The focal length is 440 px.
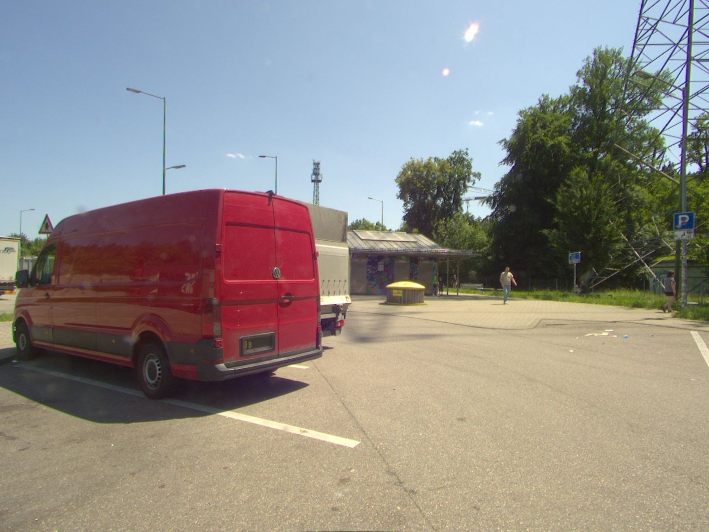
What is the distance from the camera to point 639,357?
27.1 feet

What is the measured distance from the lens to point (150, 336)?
5809 millimetres

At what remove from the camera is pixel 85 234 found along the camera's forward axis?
22.2ft

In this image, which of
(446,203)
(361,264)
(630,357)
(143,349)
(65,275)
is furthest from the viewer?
(446,203)

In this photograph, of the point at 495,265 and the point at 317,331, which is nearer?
the point at 317,331

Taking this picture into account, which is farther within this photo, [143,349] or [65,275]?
[65,275]

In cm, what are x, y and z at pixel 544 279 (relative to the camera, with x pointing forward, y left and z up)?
(4961, -2150, -152)

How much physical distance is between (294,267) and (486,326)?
9537mm

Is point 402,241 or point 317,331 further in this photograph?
point 402,241

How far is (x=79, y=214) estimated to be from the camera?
7037 millimetres

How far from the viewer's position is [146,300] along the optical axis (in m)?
5.52

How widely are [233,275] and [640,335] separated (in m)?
11.2

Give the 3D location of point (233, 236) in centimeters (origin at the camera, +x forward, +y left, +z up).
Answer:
(505, 140, 33)

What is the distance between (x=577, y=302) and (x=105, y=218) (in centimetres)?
2438

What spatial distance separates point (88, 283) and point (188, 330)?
2.64m

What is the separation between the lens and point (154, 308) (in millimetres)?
5366

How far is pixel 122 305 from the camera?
5814 millimetres

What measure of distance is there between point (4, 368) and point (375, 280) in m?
23.5

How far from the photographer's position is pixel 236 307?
5.04 metres

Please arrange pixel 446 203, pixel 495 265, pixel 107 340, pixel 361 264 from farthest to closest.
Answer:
1. pixel 446 203
2. pixel 495 265
3. pixel 361 264
4. pixel 107 340

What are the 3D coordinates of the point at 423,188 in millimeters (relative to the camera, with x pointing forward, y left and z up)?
(62578, -9916, 10667)

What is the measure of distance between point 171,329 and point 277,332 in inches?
49.2

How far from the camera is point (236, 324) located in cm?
499
